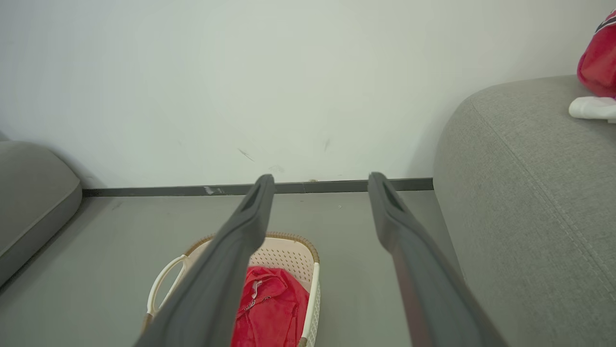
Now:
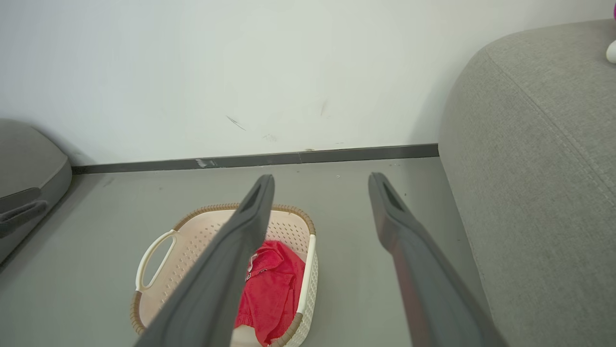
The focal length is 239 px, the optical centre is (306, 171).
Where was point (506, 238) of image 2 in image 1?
[492, 268]
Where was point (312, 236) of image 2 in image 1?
[316, 264]
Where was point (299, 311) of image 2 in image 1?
[304, 336]
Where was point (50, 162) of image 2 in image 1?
[63, 184]
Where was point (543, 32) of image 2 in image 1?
[518, 87]
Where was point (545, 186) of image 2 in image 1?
[520, 222]
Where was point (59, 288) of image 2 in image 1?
[62, 310]
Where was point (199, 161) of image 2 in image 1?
[207, 188]
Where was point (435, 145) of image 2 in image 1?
[430, 179]
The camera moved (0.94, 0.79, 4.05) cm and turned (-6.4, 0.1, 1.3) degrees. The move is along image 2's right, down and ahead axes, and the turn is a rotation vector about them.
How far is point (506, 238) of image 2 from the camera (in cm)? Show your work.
Same point in image 1: (492, 268)
Lens distortion: too large to triangulate
Depth by eye ≈ 25.1 cm
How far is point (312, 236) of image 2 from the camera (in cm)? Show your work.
Same point in image 1: (316, 264)
Lens distortion: small
Corrected for the turn = (316, 264) rotated by (6.4, -0.1, -1.3) degrees = (317, 234)
Shift in x = 317 − 312 = 5 px, too small to triangulate
Depth by eye ≈ 37.6 cm
